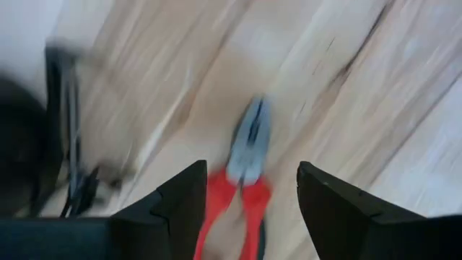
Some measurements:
[request] What's the sideways correction so the jaws line up with the pliers at pixel (240, 175), in centimetres?
[reply] 0.6 centimetres left.
[request] How far into the scene is the pliers at pixel (240, 175), counting from the camera, in centimetres?
[reply] 15.1 centimetres.
[request] To line the tool tip up with the pliers at pixel (240, 175), do you move up or down in the image?
[reply] Down.
